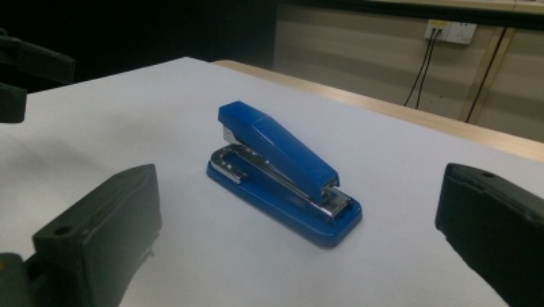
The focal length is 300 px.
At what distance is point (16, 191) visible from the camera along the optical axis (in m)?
0.239

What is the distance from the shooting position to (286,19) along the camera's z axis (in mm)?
1553

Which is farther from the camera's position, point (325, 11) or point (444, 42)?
point (325, 11)

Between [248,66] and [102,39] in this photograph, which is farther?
[102,39]

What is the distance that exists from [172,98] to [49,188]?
0.205 meters

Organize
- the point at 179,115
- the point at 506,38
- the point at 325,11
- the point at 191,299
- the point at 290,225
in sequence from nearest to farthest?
the point at 191,299 < the point at 290,225 < the point at 179,115 < the point at 506,38 < the point at 325,11

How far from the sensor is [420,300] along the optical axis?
6.47 inches

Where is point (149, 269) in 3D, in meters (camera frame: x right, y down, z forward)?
(-0.075, 0.071, 0.178)

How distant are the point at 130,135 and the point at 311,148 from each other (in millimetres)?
196

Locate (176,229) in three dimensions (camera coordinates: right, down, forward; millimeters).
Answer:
(-67, 53, 207)

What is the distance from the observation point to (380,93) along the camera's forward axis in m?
1.434

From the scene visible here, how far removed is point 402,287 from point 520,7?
130.5 cm

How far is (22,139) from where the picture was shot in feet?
1.012

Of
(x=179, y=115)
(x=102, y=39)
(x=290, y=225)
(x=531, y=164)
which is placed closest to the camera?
(x=290, y=225)

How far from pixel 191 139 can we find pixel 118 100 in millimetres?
165

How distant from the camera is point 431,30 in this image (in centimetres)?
121.7

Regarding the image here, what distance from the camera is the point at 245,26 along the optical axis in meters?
1.147

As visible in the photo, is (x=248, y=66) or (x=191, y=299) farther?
(x=248, y=66)

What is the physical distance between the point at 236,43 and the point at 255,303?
110.6 cm

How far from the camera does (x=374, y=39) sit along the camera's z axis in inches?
53.14

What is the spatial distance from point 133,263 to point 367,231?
17.0 centimetres

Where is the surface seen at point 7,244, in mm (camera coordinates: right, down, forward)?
(-175, 60, 193)

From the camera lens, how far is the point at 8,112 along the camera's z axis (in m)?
0.174
